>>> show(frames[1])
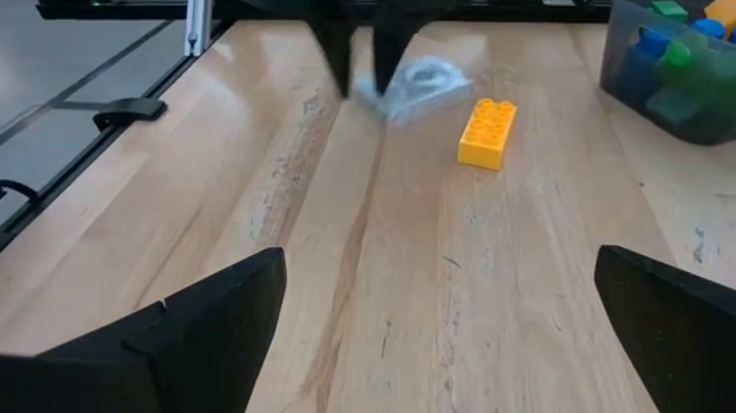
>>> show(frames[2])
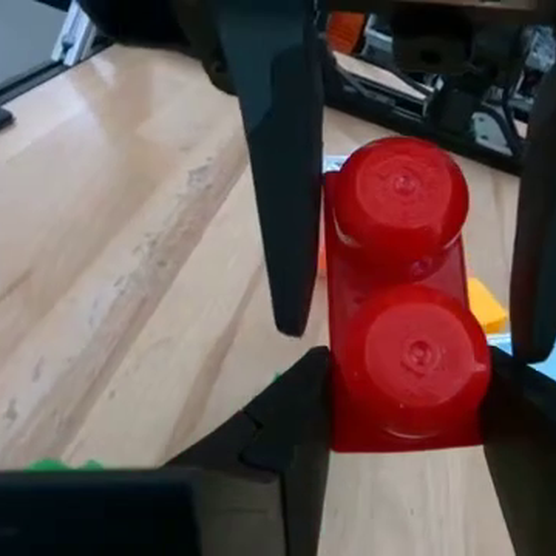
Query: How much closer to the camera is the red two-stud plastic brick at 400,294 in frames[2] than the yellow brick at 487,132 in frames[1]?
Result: 23.5 centimetres
